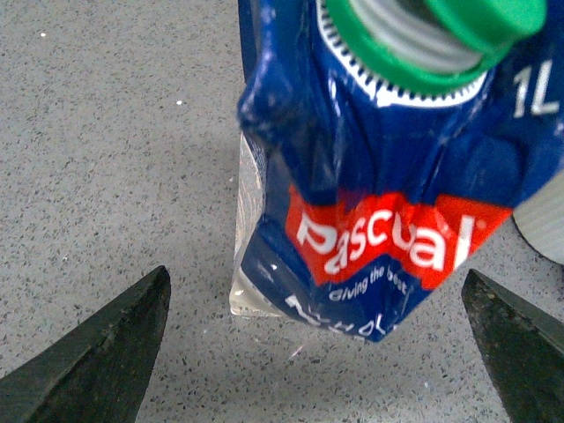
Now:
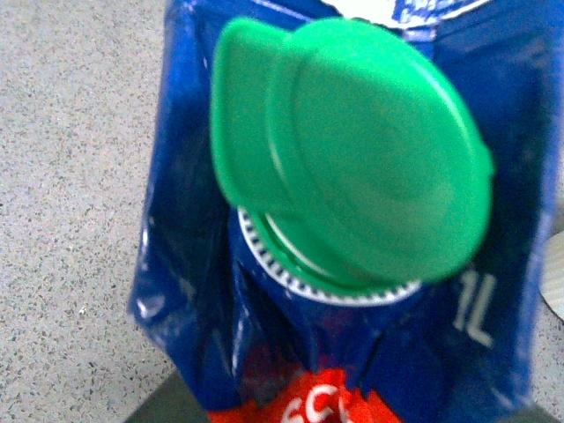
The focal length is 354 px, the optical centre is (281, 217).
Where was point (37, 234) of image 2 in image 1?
[17, 187]
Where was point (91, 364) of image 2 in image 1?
[76, 306]
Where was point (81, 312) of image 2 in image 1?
[64, 258]
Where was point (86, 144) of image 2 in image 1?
[64, 100]
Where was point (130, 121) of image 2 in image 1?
[108, 77]
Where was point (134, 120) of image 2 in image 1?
[111, 76]
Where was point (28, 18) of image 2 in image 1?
out of view
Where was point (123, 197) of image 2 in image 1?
[103, 150]
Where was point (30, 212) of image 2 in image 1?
[9, 166]
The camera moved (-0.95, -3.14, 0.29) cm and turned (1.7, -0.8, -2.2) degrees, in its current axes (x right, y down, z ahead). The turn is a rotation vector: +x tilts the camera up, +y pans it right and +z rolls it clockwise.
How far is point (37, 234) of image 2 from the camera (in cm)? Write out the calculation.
In image 1: (17, 187)
Lens distortion: small
Corrected for the turn = (17, 187) rotated by (-1.7, 0.8, 2.2) degrees = (26, 188)
Shift in y = 188 - 234 = -46 px
Pixels from centre = 188 - 217 = -29 px
Depth = (focal length * move down - pixels from centre * move ahead) / shift = (354 * (-3.14) - (-29) * 0.29) / (-46) = (-1111.56 - (-8.41)) / (-46) = -1103.15 / (-46) = 24.0 cm
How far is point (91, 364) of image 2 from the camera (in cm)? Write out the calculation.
In image 1: (76, 306)
Lens distortion: small
Corrected for the turn = (76, 306) rotated by (-1.7, 0.8, 2.2) degrees = (78, 309)
Shift in y = 309 - 364 = -55 px
Pixels from centre = 309 - 217 = 92 px
Depth = (focal length * move down - pixels from centre * move ahead) / shift = (354 * (-3.14) - 92 * 0.29) / (-55) = (-1111.56 - 26.68) / (-55) = -1138.24 / (-55) = 20.7 cm
